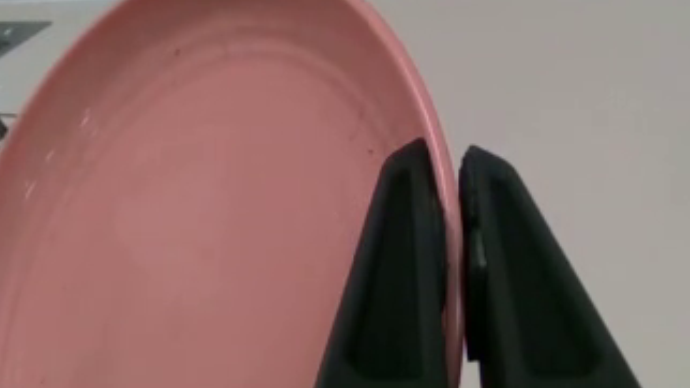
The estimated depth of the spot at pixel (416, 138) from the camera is 4.8 inches.
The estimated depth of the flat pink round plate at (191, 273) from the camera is 6.5 inches.
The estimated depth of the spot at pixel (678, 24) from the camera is 23.6 inches.
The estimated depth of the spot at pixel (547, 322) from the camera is 3.4 inches.
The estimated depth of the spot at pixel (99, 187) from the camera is 7.3 inches.
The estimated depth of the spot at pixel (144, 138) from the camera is 7.1 inches.
